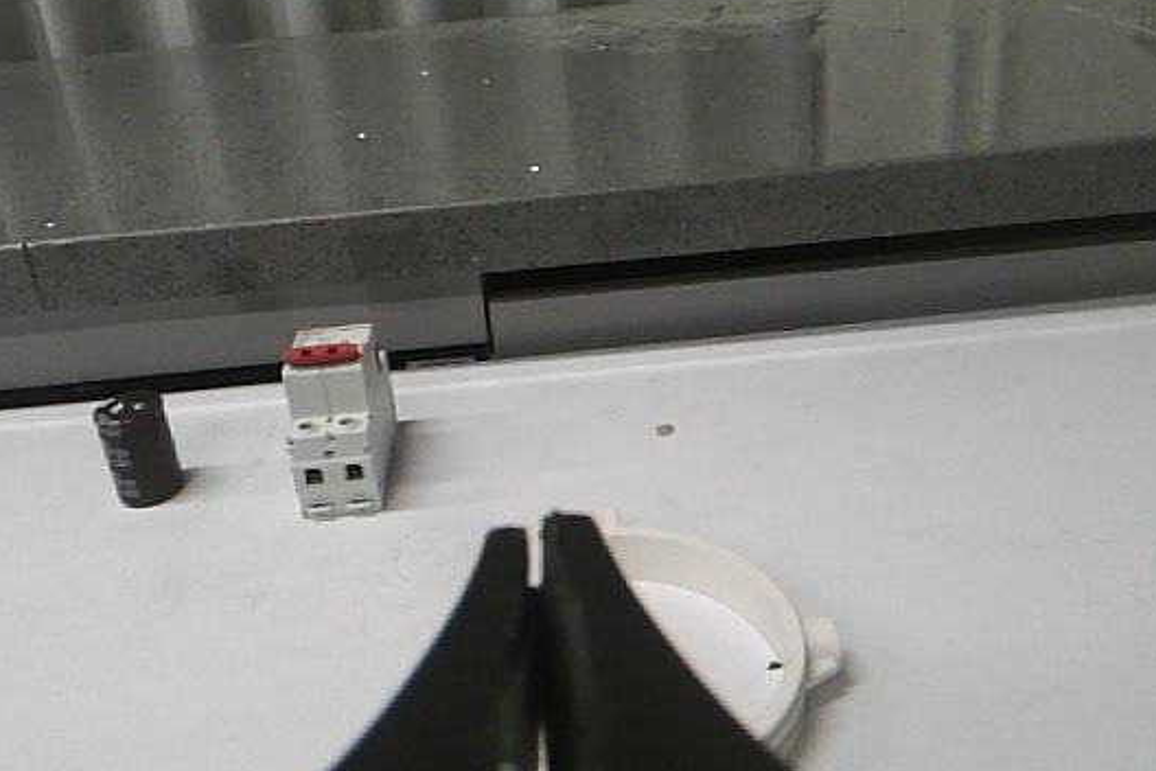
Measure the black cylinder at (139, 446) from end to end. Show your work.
Actual size ~ 5.3 cm
Opposite edges: (122, 395), (158, 503)
Apparent size = sqrt((158 - 122)**2 + (503 - 395)**2) = 114 px
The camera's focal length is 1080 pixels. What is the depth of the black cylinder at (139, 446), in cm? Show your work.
Distance from the camera = focal length * actual size / apparent size = 1080 * 5.3 / 114 = 50.2 cm
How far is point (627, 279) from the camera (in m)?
0.590
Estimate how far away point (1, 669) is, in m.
0.408
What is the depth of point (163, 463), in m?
0.499
